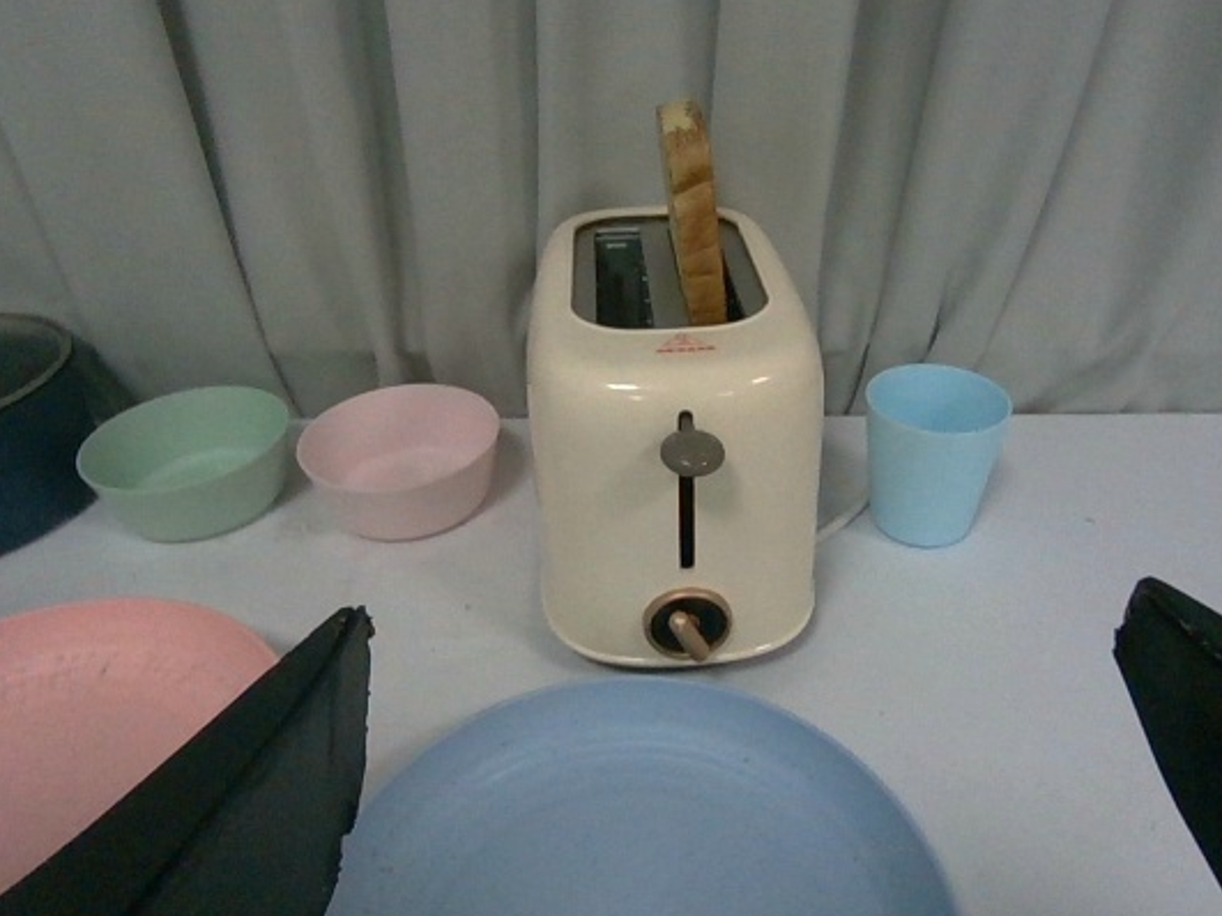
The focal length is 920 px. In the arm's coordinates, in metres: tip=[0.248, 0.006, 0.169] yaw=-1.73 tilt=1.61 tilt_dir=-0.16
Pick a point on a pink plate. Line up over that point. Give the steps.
Pink plate: pixel (37, 716)
Going straight down, the gripper lands: below the image
Offset right in the image: about -0.282 m
Offset up in the image: about 0.217 m
Image right, in the arm's axes = (cos(yaw), sin(yaw)) = (cos(-1.73), sin(-1.73)) = (-0.159, -0.987)
Image up, in the arm's axes = (-sin(yaw), cos(yaw)) = (0.987, -0.159)
Move = offset right * image right + offset up * image up = -0.282 * (-0.159, -0.987) + 0.217 * (0.987, -0.159) = (0.259, 0.244) m
Target = tip + move = (0.248, 0.006) + (0.259, 0.244) = (0.507, 0.250) m
Distance to move = sqrt(0.259^2 + 0.244^2) = 0.356 m
Lined up to begin with (within 0.02 m)? 0.356 >= 0.02, so no
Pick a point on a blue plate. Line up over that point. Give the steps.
Blue plate: pixel (640, 808)
Going straight down, the gripper lands: below the image
Offset right in the image: about -0.012 m
Offset up in the image: about 0.169 m
Image right, in the arm's axes = (cos(yaw), sin(yaw)) = (cos(-1.73), sin(-1.73)) = (-0.159, -0.987)
Image up, in the arm's axes = (-sin(yaw), cos(yaw)) = (0.987, -0.159)
Move = offset right * image right + offset up * image up = -0.012 * (-0.159, -0.987) + 0.169 * (0.987, -0.159) = (0.169, -0.015) m
Target = tip + move = (0.248, 0.006) + (0.169, -0.015) = (0.417, -0.009) m
Distance to move = sqrt(0.169^2 + (-0.015)^2) = 0.170 m
Lined up to begin with (within 0.02 m)? 0.170 >= 0.02, so no
